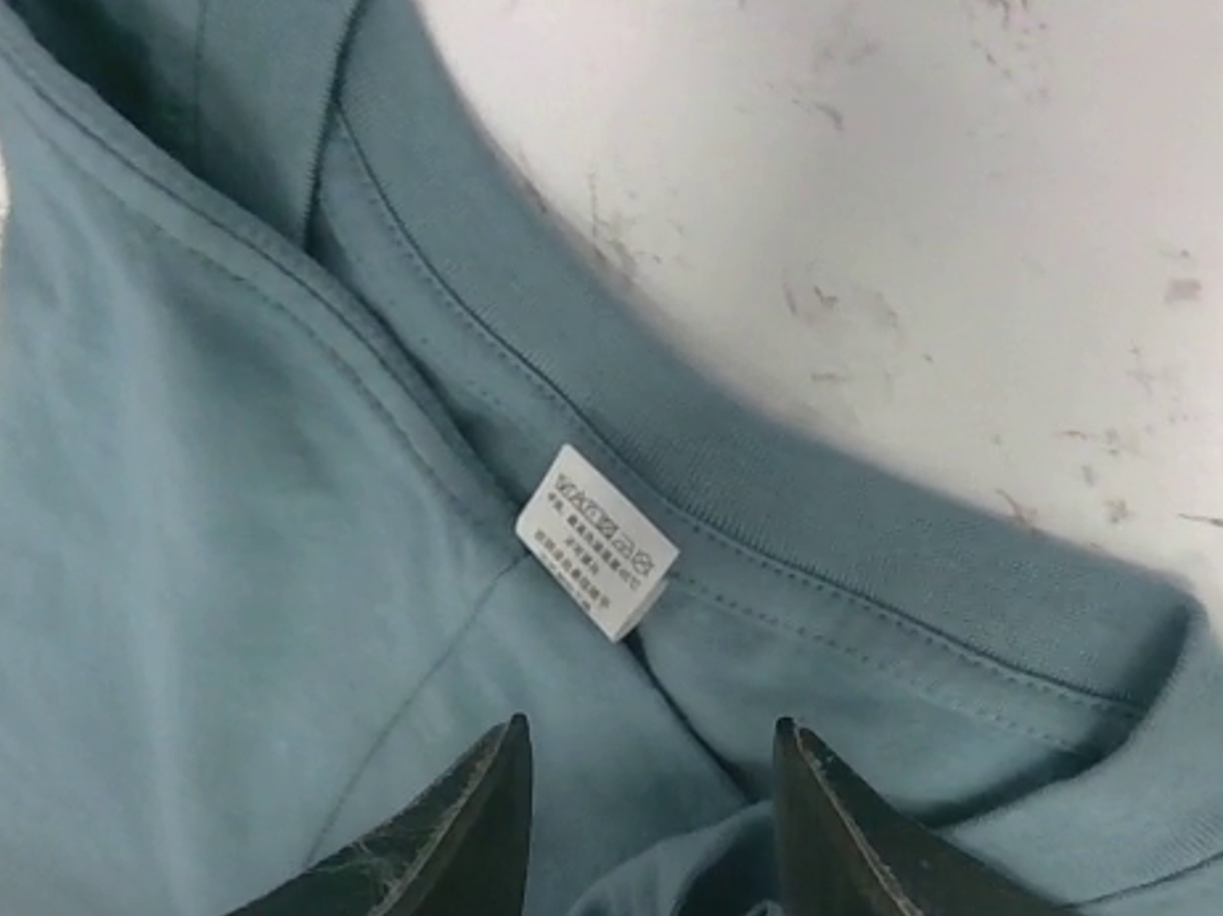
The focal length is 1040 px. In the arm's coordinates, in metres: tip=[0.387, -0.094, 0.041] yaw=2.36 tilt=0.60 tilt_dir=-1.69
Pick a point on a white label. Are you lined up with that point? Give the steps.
White label: at (588, 536)
Where the gripper would land if lowered straight down: (703, 683)
Offset right in the picture ~ -0.017 m
Offset up in the picture ~ 0.026 m
Picture right, in the arm's axes = (cos(yaw), sin(yaw)) = (cos(2.36), sin(2.36)) = (-0.710, 0.704)
Picture up, in the arm's axes = (-sin(yaw), cos(yaw)) = (-0.704, -0.710)
Move = offset right * picture right + offset up * picture up = -0.017 * (-0.710, 0.704) + 0.026 * (-0.704, -0.710) = (-0.006, -0.030) m
Goal = tip + move = (0.387, -0.094) + (-0.006, -0.030) = (0.381, -0.124) m
Distance to move = sqrt((-0.006)**2 + (-0.030)**2) = 0.031 m
Lined up (within 0.02 m)? 0.031 >= 0.02, so no
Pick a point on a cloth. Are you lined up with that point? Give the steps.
Cloth: at (305, 350)
Where the gripper would land if lowered straight down: (703, 683)
Offset right in the picture ~ -0.068 m
Offset up in the picture ~ 0.050 m
Picture right, in the arm's axes = (cos(yaw), sin(yaw)) = (cos(2.36), sin(2.36)) = (-0.710, 0.704)
Picture up, in the arm's axes = (-sin(yaw), cos(yaw)) = (-0.704, -0.710)
Move = offset right * picture right + offset up * picture up = -0.068 * (-0.710, 0.704) + 0.050 * (-0.704, -0.710) = (0.013, -0.083) m
Goal = tip + move = (0.387, -0.094) + (0.013, -0.083) = (0.400, -0.177) m
Distance to move = sqrt(0.013**2 + (-0.083)**2) = 0.084 m
Lined up (within 0.02 m)? 0.084 >= 0.02, so no
